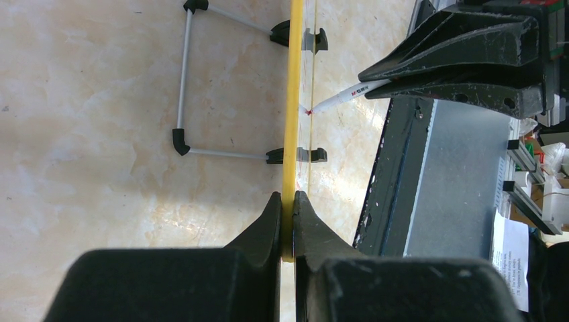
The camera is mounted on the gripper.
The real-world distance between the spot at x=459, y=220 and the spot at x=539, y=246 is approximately 418 mm.
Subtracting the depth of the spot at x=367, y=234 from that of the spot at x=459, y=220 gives 177 mm.
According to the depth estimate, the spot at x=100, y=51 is 241 mm from the camera.
